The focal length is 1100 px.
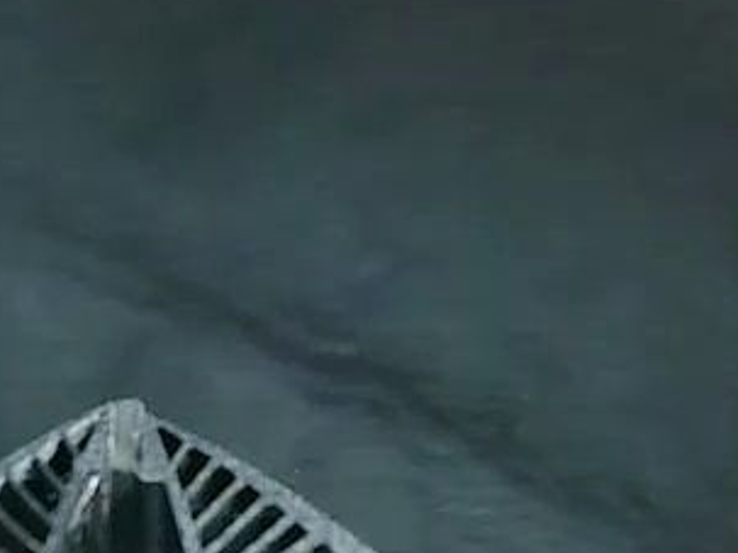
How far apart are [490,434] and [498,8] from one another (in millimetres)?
126

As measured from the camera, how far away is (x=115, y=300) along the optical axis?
212 millimetres

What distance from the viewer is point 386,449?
0.212m

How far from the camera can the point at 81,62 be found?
0.799 ft

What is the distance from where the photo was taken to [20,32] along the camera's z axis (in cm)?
24.3

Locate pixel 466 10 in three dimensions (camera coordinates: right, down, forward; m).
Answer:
(0.025, -0.069, 0.292)

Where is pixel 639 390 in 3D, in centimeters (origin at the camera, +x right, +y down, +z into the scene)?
(5.6, 2.4, 24.0)

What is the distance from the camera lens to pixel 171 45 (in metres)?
0.255

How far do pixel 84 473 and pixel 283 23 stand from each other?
0.174 metres

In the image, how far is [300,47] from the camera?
0.267m

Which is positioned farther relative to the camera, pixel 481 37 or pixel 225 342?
pixel 481 37

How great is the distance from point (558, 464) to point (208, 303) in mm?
75

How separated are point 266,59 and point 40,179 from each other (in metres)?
0.066

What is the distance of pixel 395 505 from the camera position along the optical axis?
0.207 metres

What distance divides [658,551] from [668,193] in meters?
0.093

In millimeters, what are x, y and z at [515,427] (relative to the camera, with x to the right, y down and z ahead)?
(29, 30, 225)

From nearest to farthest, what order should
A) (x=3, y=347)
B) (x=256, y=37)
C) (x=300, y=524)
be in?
1. (x=300, y=524)
2. (x=3, y=347)
3. (x=256, y=37)

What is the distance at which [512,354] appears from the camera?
23.5 centimetres

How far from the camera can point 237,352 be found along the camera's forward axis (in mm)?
214

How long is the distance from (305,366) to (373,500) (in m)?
0.029

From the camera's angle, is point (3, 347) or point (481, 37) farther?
point (481, 37)

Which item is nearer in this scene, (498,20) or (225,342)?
(225,342)

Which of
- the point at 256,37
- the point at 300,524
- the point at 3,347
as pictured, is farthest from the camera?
the point at 256,37
